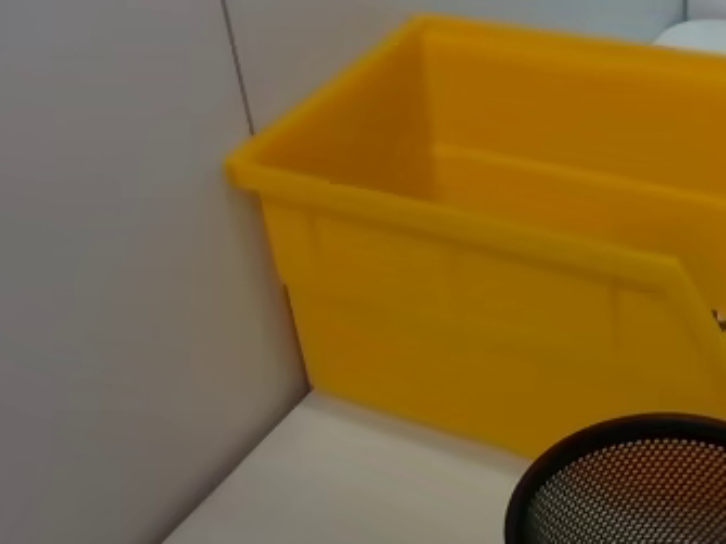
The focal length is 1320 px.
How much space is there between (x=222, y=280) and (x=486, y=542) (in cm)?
14.1

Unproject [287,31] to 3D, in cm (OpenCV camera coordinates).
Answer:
(-2.9, -9.3, 51.3)

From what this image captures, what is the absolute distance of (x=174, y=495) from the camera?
0.512m

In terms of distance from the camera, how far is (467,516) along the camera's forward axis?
19.36 inches

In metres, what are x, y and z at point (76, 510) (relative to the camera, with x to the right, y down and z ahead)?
(-0.099, 0.083, 0.469)

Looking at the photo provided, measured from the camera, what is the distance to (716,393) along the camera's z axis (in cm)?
42.2

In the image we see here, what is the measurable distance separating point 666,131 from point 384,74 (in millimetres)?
120

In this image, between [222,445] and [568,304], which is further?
[222,445]

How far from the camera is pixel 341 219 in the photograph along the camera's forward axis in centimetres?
48.1

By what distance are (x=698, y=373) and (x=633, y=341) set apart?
0.024 meters

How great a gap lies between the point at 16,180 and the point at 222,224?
0.102 metres

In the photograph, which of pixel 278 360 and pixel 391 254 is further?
pixel 278 360

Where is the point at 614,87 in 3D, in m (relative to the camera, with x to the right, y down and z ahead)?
(0.102, -0.075, 0.532)

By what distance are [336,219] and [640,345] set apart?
12.1 cm

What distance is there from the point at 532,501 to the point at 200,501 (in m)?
0.205

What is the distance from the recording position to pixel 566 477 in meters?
0.369

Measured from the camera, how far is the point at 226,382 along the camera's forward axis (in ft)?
1.717

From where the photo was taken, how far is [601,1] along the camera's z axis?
735 millimetres

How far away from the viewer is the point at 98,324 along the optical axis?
45.9 centimetres

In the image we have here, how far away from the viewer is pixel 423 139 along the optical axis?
589mm

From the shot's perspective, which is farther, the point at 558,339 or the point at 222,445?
the point at 222,445
